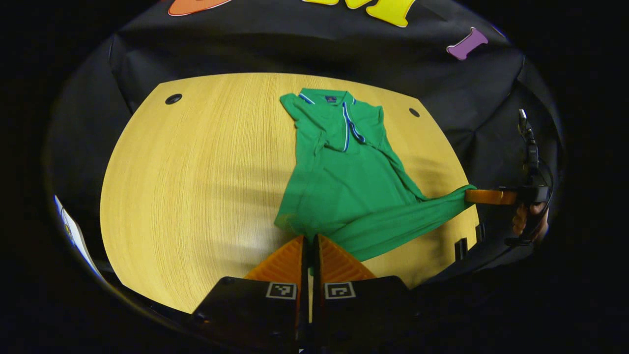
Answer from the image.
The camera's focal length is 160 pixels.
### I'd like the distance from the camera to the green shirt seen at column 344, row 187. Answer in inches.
I'd say 10.2 inches.

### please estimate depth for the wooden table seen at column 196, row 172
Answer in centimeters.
23.0 centimeters, roughly.

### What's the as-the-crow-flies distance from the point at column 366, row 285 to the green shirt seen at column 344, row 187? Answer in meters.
Straight line: 0.205 meters.

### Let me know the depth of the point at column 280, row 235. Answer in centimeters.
Roughly 21.7 centimeters from the viewpoint.

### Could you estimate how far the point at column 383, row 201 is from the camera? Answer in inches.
Maybe 10.3 inches.

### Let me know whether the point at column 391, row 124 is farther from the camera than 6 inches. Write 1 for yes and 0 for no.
1

